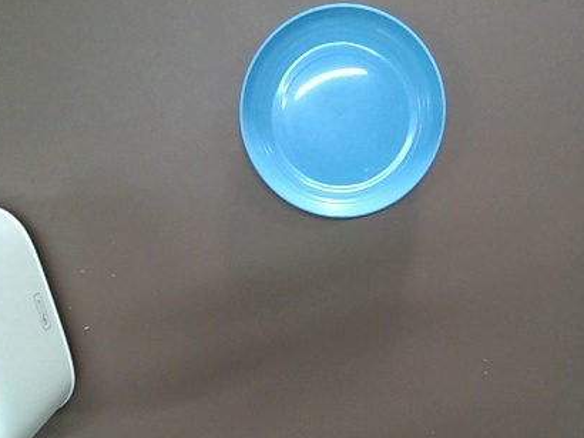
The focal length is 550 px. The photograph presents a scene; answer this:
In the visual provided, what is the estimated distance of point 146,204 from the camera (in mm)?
575

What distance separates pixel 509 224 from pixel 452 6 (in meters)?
0.23

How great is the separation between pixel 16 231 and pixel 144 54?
214mm

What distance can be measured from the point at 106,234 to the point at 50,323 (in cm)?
10.5

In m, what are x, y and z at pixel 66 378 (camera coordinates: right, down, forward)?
(-0.234, 0.166, 0.563)

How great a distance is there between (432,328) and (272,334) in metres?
0.18

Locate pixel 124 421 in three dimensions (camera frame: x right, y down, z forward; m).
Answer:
(-0.189, 0.229, 0.607)

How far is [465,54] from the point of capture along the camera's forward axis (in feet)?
1.84

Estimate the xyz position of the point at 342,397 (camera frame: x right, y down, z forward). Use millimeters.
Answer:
(57, 202, 608)

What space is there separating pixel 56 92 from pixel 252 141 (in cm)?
20.0

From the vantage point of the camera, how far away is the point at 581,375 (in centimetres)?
61.0

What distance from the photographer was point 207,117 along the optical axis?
56.5cm

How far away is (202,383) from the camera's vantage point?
0.60 metres

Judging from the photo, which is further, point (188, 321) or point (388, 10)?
point (188, 321)

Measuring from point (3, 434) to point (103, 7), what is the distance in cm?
39.7

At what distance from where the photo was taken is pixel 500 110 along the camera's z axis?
0.57m

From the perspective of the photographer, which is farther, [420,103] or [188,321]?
[188,321]

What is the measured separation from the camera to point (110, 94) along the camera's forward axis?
1.839ft

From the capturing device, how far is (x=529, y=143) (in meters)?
0.57

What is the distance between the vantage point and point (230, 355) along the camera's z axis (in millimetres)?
599
